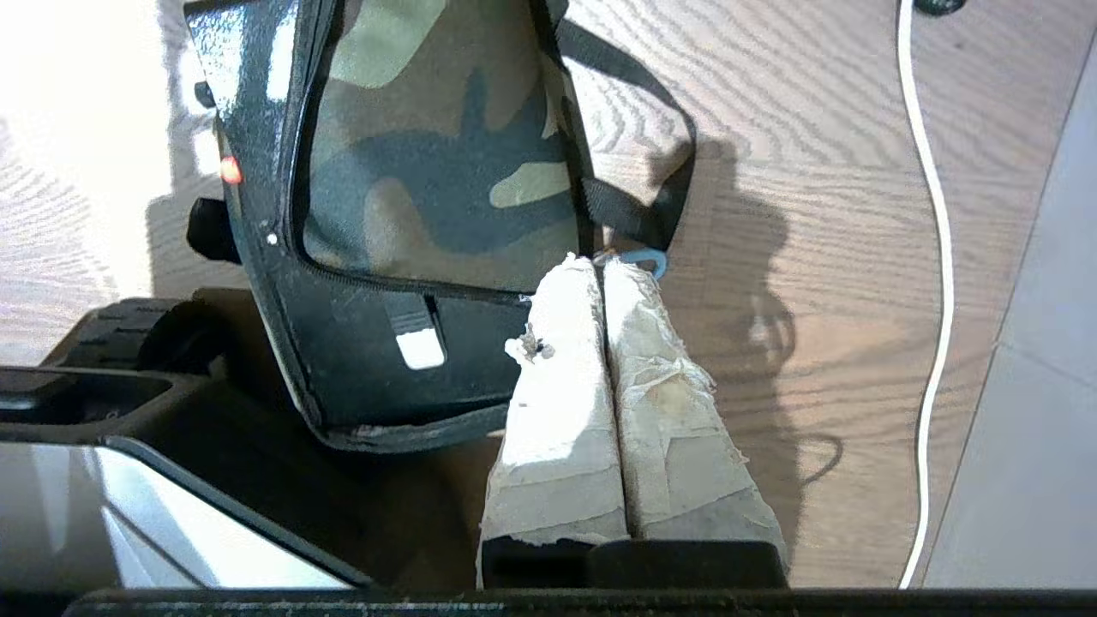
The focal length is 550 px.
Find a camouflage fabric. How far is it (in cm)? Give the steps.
Pixel: (440, 182)
Edges: (314, 129), (564, 149)
Apparent size = sqrt((564 - 314)^2 + (149 - 129)^2) = 251 px
True size: about 14.1 cm
Distance = focal length * true size / apparent size = 550 * 14.1 / 251 = 30.9 cm
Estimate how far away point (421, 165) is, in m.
0.287
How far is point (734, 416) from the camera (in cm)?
53.1
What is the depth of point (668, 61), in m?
0.438
